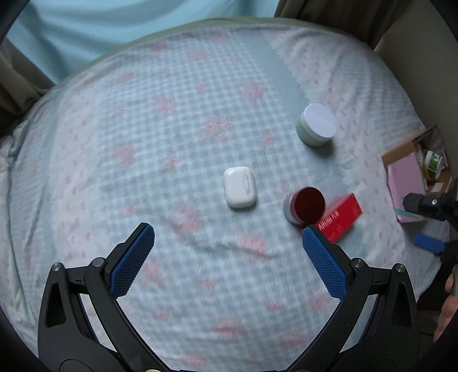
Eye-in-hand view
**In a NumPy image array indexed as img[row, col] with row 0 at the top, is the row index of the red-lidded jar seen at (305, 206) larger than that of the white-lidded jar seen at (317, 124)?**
yes

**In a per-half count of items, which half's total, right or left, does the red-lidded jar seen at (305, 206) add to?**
right

